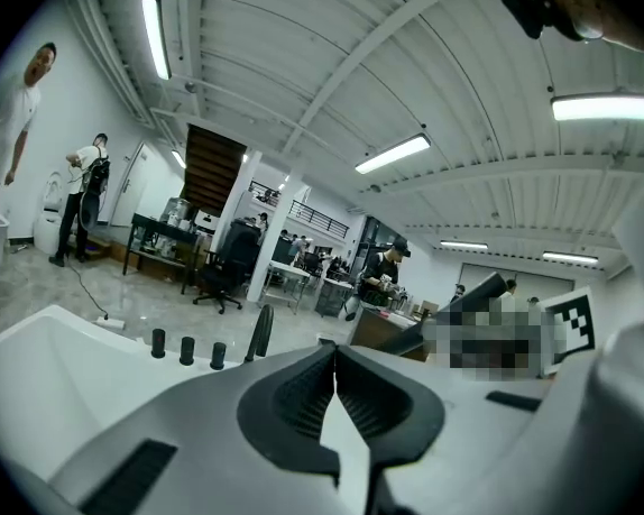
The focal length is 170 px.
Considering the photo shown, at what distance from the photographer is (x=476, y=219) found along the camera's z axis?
9.015ft

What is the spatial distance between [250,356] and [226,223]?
315.4 cm

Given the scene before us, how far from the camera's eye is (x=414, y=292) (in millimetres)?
5200

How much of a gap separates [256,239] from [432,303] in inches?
212.73

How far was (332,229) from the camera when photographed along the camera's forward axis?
584.6 cm

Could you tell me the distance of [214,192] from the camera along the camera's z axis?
152.40 inches

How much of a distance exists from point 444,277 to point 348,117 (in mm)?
5232

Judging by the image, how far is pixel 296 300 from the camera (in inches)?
124.80

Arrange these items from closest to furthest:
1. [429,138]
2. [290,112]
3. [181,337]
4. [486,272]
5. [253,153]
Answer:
[181,337]
[429,138]
[290,112]
[253,153]
[486,272]

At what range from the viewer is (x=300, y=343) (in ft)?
6.677

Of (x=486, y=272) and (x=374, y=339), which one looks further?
(x=486, y=272)

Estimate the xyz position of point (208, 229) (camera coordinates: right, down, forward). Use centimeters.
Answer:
(-246.7, -61.4, 330.6)

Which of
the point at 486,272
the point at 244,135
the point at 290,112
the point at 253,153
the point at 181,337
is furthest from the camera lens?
the point at 486,272

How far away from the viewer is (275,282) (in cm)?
372.7

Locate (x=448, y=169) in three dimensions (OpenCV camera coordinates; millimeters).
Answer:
(1836, -1312, 1966)

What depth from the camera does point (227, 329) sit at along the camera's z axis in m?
1.746

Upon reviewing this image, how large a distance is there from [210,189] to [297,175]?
2.412 metres

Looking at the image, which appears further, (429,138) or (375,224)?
(375,224)

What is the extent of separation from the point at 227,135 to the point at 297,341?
364.0 centimetres

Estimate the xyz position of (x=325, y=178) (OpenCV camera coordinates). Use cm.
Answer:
(7.0, -165.9, 339.3)

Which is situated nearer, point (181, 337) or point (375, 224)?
point (181, 337)

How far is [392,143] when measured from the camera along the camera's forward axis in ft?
6.576

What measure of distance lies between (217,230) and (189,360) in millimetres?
2955
